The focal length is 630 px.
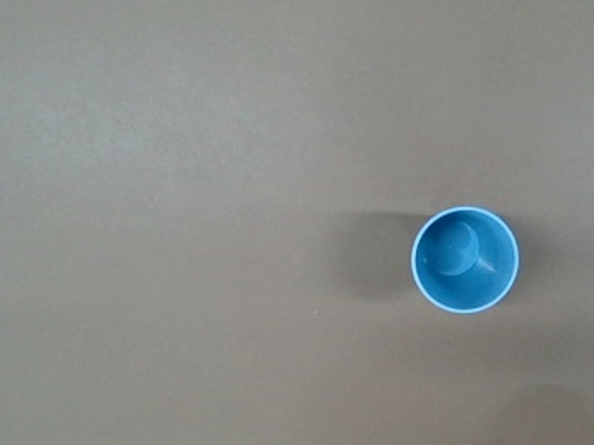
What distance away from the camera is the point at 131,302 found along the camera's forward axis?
0.616m

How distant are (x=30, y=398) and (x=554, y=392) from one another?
510 mm

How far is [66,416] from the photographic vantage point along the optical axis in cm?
63.0

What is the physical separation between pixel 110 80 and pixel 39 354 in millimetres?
268

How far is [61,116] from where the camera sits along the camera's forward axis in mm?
613

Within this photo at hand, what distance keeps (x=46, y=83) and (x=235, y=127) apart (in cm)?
17.6

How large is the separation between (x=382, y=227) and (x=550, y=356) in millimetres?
205

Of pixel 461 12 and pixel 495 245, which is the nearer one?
pixel 495 245

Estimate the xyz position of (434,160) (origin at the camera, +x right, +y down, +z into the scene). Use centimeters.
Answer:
(12.8, -5.7, 58.0)

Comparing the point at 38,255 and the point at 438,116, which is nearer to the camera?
the point at 438,116

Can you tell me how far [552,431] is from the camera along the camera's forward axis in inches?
22.90

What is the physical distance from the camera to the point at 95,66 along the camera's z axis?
0.607m

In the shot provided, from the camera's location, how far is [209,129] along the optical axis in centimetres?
59.9

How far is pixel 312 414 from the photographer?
605mm

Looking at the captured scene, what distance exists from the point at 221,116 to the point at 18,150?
0.190 m

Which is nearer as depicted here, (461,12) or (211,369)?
(461,12)

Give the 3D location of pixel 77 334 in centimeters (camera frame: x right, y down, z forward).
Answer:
(-20.9, 10.9, 62.4)

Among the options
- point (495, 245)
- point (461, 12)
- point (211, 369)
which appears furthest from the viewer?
point (211, 369)

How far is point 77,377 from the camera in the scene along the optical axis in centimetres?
62.6

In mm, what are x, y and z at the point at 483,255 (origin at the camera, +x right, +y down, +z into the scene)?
(170, 29, 561)

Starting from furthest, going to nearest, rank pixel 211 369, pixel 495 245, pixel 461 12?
pixel 211 369 → pixel 461 12 → pixel 495 245

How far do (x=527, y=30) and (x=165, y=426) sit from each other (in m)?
0.505

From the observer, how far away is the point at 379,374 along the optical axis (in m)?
0.596
